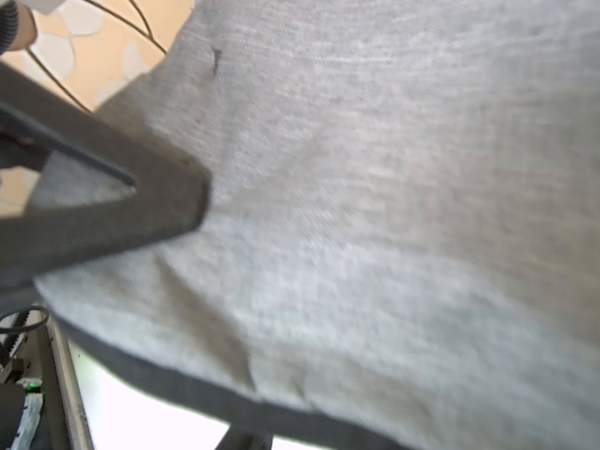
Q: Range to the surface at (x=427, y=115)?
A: 2.9 inches.
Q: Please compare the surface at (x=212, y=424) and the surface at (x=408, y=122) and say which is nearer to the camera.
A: The surface at (x=408, y=122).
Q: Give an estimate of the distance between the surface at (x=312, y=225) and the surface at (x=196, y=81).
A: 2.7 inches.
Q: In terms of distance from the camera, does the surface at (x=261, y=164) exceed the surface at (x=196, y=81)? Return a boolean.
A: False
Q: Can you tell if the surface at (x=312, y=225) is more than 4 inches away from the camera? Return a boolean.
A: False
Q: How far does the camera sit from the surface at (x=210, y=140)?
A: 3.5 inches.
